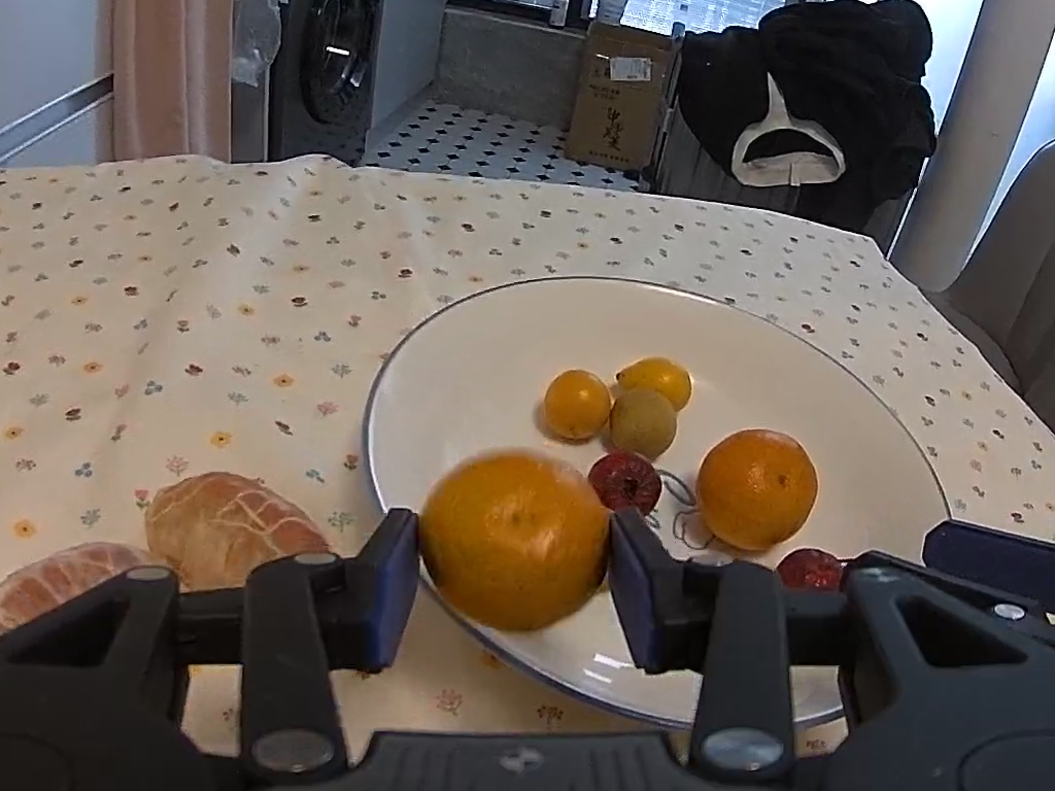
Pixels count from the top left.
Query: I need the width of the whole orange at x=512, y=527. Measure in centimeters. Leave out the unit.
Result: 3.5
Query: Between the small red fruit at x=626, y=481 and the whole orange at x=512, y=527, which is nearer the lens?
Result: whole orange
